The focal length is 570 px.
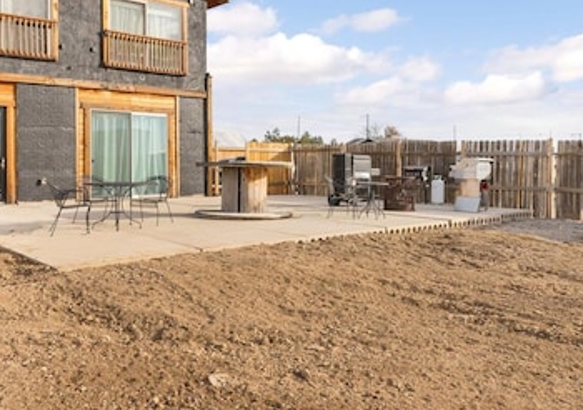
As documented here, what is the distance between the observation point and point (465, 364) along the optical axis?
11.9 feet

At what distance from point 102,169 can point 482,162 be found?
8652mm

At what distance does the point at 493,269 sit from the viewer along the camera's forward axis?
21.9 feet

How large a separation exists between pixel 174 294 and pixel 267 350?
140 centimetres

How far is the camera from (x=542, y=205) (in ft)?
45.0

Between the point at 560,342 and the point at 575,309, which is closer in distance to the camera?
the point at 560,342

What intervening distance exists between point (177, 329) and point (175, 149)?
35.8 feet

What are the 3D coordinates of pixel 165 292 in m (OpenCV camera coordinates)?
(-1.09, 0.75, 4.88)

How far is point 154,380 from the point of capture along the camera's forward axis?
10.4 feet

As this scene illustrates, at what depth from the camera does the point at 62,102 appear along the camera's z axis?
1247cm

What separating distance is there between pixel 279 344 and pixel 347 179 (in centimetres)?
890

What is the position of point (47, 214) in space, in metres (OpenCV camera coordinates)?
(-4.35, 0.17, 9.86)

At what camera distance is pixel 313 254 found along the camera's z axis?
6848 mm

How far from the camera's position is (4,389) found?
3038 mm

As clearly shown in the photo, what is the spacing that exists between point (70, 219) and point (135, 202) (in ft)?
11.0

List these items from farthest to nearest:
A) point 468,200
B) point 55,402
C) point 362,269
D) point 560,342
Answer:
1. point 468,200
2. point 362,269
3. point 560,342
4. point 55,402

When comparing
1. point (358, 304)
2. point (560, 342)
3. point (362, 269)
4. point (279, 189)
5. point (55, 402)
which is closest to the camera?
point (55, 402)

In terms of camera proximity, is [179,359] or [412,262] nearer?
[179,359]

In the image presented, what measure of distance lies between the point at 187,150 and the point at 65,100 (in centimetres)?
343

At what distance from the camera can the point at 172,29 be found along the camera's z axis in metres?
14.7

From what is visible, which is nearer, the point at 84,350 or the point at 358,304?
the point at 84,350

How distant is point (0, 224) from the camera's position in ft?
27.6

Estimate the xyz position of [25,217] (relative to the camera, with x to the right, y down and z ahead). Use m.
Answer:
(-4.48, 0.21, 9.29)
